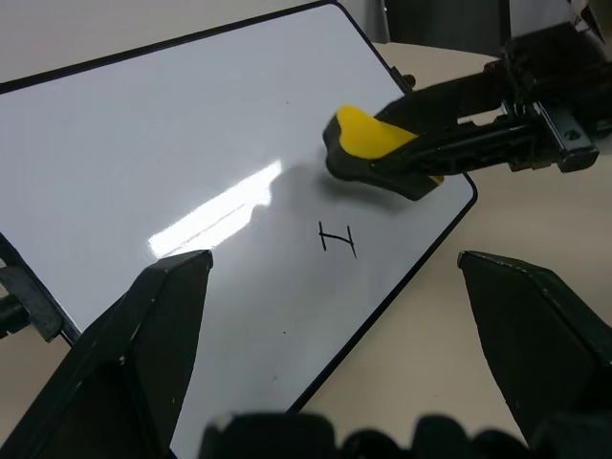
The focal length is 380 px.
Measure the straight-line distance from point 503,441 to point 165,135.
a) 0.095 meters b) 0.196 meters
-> b
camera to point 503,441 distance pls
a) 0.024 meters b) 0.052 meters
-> b
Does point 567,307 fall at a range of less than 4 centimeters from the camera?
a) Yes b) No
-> b
